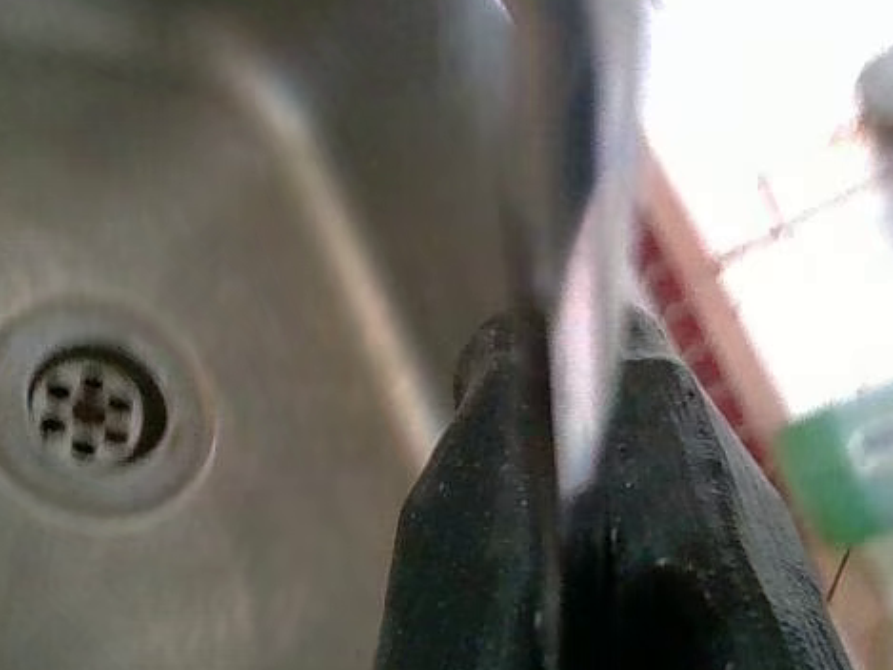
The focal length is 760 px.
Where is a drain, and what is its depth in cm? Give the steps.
Location: (90, 408)
Opposite edges: (40, 308), (140, 509)
Size in pixels = √((140 - 40)² + (509 - 308)²) = 225 px
Real size ≈ 8.6 cm
Distance from the camera = focal length × real size / size in pixels = 760 × 8.6 / 225 = 29.0 cm
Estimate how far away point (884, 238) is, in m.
0.356
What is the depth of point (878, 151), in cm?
35.4
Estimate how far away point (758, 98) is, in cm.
38.0
